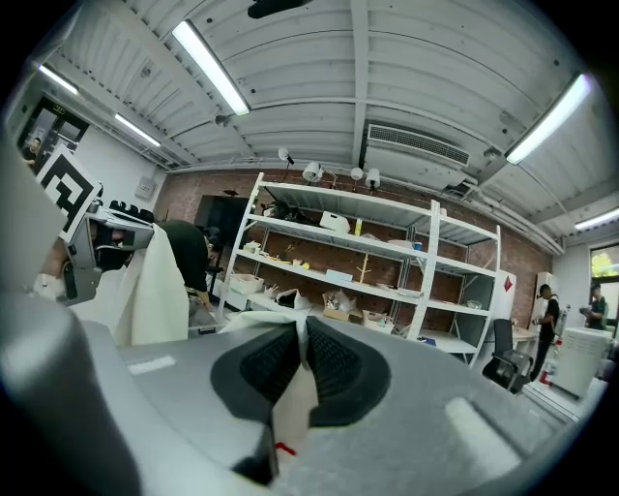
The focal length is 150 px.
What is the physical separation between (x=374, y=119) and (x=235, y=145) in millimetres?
2262

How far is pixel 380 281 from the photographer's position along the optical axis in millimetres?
1748

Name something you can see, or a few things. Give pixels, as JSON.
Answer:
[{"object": "cloth", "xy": [293, 393]}]

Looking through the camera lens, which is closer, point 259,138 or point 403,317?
point 403,317

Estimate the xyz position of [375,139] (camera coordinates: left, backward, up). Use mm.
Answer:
(-758, -1297, 1142)

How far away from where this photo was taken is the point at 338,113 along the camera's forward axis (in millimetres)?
1368

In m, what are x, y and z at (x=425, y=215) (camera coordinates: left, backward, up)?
(-1.155, -1.172, 0.286)

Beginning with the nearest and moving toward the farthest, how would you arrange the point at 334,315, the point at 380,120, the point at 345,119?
the point at 334,315 → the point at 380,120 → the point at 345,119

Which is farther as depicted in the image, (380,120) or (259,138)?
(259,138)

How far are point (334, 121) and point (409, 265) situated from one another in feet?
6.776

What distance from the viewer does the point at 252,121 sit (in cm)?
172.0

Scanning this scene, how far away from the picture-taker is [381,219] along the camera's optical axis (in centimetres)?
171.7

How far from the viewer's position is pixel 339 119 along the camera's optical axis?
145.0cm

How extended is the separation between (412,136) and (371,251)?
4.549 feet

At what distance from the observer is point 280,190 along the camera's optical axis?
5.505ft

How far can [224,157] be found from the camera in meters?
2.788

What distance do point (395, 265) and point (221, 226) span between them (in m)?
2.430

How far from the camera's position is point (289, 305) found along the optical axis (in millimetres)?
1368
